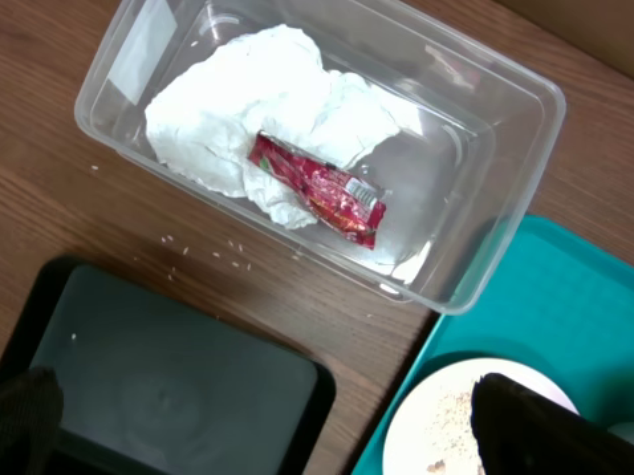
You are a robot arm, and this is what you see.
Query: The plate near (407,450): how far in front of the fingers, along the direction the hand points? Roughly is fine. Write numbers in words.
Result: twenty centimetres
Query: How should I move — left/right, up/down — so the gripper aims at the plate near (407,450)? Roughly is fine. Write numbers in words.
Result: right: thirteen centimetres, then down: twenty-seven centimetres
